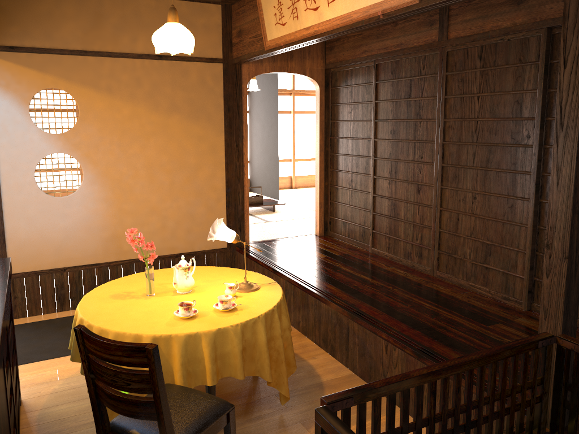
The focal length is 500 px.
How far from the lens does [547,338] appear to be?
6.74 feet

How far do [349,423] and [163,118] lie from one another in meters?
4.08

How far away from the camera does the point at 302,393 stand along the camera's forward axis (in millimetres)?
3402

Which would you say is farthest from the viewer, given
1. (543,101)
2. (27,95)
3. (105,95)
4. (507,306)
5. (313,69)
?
(313,69)

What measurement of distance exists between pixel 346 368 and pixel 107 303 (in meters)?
1.78

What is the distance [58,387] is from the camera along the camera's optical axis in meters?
3.48

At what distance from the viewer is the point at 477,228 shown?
4055 mm

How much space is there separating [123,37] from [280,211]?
381 cm

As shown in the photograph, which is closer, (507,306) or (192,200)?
(507,306)

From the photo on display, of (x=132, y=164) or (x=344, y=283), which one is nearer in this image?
(x=344, y=283)

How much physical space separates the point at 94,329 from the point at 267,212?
507 centimetres

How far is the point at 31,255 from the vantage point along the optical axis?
4712 mm

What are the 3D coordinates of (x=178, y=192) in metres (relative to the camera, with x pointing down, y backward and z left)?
(-0.10, -5.28, 1.17)

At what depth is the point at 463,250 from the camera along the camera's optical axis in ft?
13.8

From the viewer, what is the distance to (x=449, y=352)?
3016mm

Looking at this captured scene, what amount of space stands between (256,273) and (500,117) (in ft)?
7.15

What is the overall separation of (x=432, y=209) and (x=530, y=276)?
1060mm

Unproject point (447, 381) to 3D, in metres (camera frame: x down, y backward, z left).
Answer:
(0.66, -1.83, -0.58)

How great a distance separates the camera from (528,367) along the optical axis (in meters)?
2.84

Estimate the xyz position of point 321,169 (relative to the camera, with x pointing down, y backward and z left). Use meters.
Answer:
(-0.40, -6.04, -0.39)

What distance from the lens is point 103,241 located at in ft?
16.4

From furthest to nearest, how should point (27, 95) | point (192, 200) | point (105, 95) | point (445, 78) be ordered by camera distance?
point (192, 200)
point (105, 95)
point (27, 95)
point (445, 78)

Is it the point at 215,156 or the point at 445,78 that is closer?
the point at 445,78
